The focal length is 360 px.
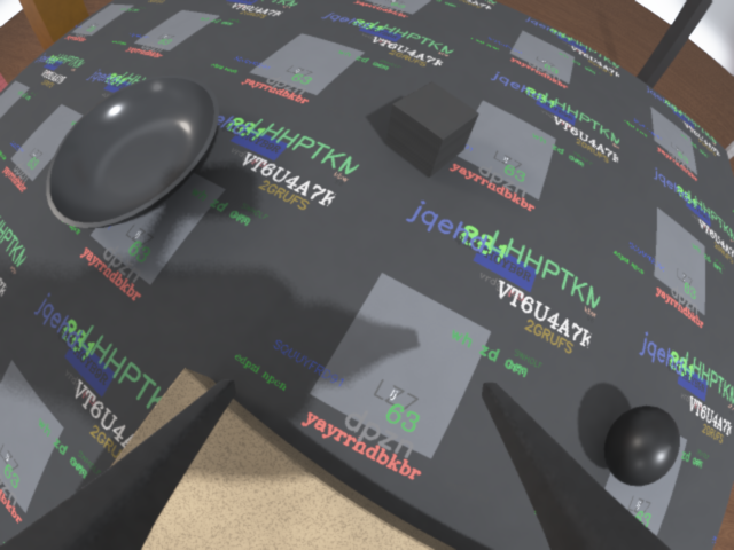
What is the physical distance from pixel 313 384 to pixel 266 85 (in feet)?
0.690

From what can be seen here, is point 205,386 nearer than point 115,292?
Yes

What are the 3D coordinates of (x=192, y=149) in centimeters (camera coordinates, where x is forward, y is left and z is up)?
(20.1, 10.9, 7.9)

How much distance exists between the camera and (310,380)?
16.1 centimetres

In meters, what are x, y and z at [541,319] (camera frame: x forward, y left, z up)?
(0.181, -0.095, -0.024)

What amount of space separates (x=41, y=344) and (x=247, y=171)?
166mm

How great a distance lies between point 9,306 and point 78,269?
0.067m

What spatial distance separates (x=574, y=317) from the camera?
0.600 feet

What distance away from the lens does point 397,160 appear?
0.215 metres

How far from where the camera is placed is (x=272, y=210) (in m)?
0.195

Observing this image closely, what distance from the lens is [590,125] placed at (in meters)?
0.253

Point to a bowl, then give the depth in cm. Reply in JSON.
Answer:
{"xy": [132, 151], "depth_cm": 20.2}

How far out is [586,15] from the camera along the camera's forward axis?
178.1 cm

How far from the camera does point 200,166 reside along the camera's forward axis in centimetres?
20.4

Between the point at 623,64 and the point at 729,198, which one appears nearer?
the point at 729,198

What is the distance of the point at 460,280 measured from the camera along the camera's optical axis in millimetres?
187

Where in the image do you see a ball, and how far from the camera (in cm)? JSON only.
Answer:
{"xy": [641, 446], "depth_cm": 12.1}

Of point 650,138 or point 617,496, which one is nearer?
point 617,496

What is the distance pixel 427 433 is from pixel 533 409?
5.7 cm
